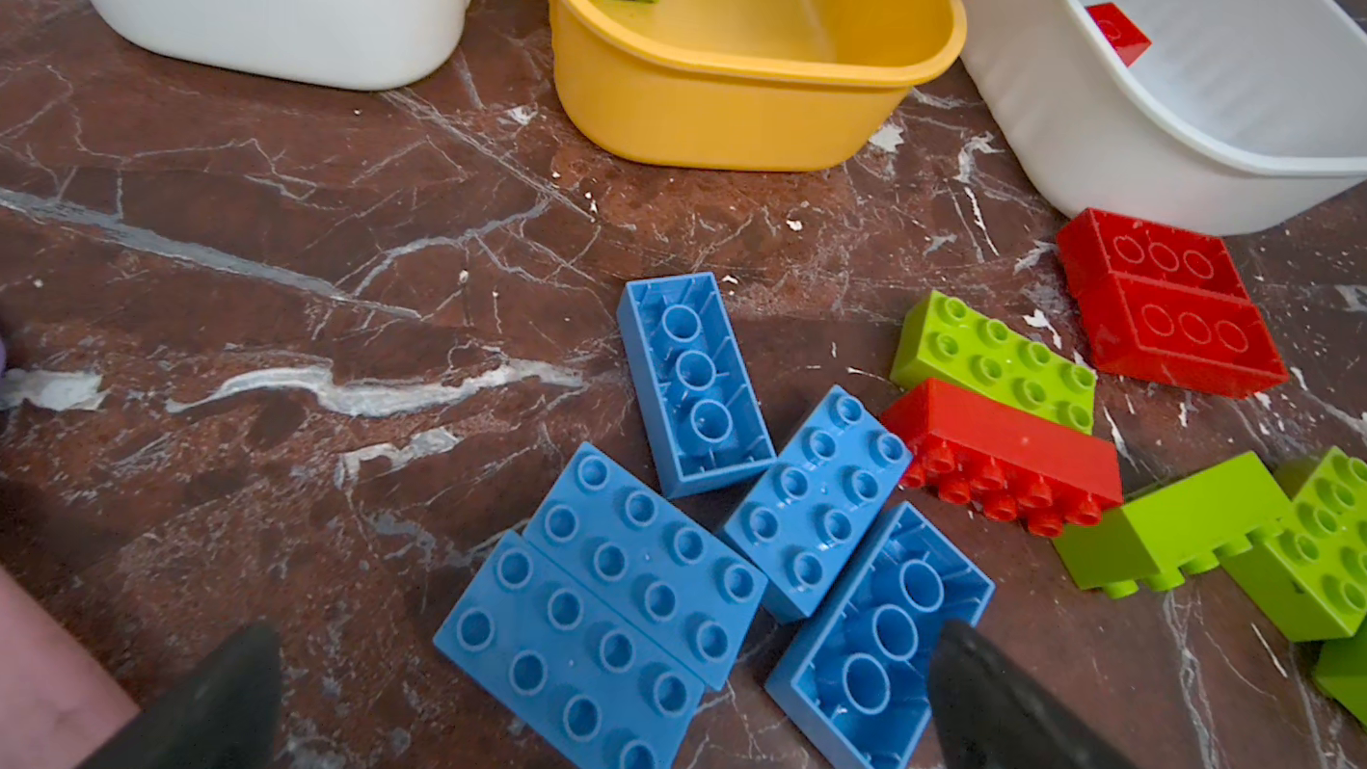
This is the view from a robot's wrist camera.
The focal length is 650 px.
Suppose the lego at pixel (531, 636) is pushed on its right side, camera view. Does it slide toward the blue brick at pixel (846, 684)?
no
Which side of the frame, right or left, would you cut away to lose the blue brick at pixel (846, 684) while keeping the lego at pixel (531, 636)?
right
